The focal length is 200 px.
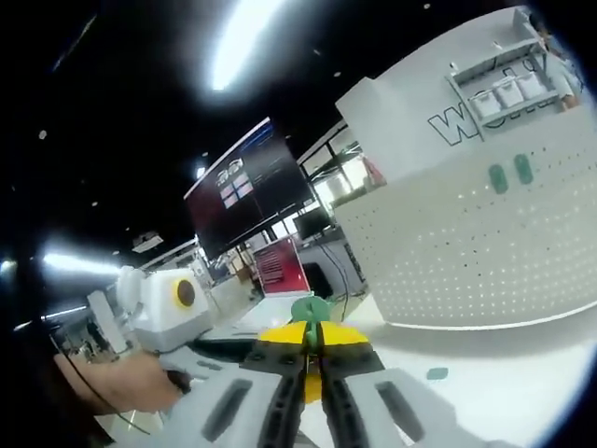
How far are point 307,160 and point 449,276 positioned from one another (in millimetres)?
4843

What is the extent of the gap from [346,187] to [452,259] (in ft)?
13.376

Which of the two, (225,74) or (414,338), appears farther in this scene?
(225,74)

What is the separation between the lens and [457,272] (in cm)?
29.8

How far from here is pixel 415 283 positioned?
1.263 feet

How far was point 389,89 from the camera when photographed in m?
2.130

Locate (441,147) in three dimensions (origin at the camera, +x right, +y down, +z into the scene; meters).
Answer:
(1.731, -1.095, 2.027)

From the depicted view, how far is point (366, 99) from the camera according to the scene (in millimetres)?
2370

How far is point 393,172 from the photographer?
258.5cm

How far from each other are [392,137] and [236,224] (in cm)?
252.8

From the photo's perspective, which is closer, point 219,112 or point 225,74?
point 225,74

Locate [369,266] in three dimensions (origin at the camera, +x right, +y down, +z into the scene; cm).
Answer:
(14.7, 9.2, 47.3)

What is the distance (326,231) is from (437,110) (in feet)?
8.122

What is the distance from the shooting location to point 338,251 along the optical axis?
2628mm

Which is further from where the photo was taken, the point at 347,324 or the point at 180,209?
the point at 180,209

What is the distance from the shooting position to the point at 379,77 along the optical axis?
214.2 cm

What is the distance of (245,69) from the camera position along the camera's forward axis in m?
1.488
